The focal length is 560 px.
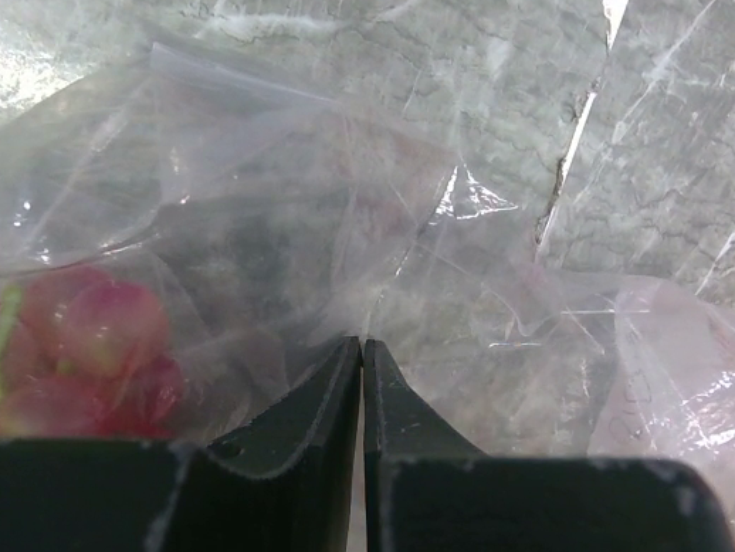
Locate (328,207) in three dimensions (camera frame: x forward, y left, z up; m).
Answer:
(0.144, 0.010, 0.017)

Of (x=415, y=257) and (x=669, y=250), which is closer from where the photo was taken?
(x=415, y=257)

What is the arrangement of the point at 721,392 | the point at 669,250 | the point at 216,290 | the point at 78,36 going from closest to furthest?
the point at 78,36 < the point at 216,290 < the point at 669,250 < the point at 721,392

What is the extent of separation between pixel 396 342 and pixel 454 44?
84 millimetres

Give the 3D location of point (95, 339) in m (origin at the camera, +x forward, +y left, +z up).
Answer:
(0.124, 0.060, -0.014)

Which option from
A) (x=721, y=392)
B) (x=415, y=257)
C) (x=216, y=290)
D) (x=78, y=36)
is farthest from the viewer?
(x=721, y=392)

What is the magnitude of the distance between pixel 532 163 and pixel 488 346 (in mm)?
58

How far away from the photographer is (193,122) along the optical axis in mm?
127

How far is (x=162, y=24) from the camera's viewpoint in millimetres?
121

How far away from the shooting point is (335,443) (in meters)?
0.08

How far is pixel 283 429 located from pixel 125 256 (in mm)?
65

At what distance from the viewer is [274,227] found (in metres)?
0.14

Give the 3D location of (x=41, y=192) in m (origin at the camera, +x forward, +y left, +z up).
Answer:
(0.118, 0.068, 0.018)

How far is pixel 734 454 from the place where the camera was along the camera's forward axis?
24.1 cm

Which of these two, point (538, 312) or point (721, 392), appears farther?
point (721, 392)

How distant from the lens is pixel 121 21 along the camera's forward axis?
11.7 centimetres

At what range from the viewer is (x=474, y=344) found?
17.1cm

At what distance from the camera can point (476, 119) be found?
15.7cm

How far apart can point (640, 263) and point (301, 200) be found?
0.13 m

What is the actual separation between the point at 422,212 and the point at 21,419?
0.11m

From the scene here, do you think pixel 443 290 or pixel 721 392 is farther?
pixel 721 392

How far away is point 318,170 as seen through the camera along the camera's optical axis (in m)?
0.14

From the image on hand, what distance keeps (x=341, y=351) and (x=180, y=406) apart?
0.04m
